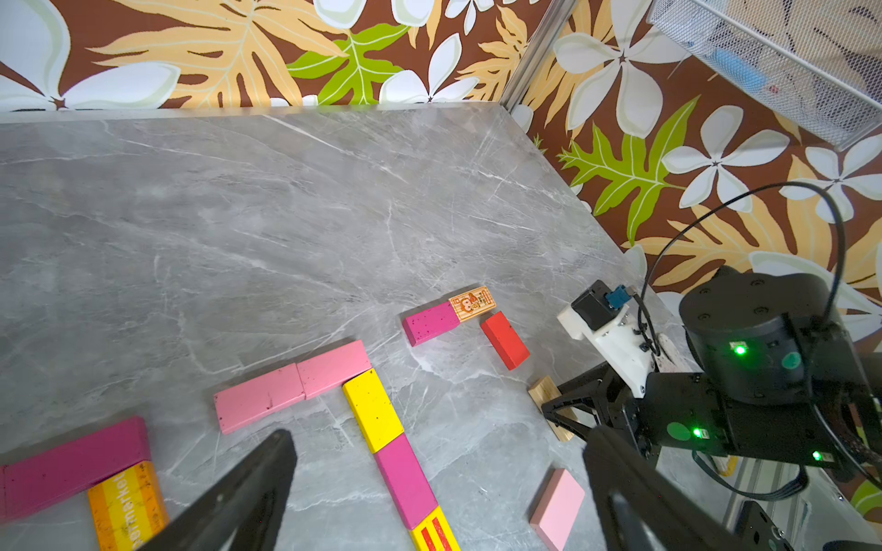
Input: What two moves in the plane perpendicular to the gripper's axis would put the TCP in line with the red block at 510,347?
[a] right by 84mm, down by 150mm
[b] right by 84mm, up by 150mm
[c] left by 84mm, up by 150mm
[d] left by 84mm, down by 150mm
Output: [a]
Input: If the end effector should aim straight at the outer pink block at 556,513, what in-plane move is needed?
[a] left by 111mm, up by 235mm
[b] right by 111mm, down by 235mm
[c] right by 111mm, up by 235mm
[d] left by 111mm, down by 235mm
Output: [b]
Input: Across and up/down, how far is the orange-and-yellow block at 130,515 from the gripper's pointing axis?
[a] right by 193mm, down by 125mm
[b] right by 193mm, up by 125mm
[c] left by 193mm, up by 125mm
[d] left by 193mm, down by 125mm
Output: [d]
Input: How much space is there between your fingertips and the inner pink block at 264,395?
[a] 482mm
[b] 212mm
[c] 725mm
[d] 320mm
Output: [b]
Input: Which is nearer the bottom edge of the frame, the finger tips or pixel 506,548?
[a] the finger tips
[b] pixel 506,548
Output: [b]
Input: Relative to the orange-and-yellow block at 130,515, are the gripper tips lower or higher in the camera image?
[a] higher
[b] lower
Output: [a]
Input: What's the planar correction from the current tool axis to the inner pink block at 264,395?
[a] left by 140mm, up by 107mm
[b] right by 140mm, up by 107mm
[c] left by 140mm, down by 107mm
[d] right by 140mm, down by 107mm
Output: [c]
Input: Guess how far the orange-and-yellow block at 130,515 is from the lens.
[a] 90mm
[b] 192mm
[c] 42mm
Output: [b]
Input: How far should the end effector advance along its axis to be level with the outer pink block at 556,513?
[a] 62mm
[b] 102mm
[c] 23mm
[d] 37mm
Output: [b]
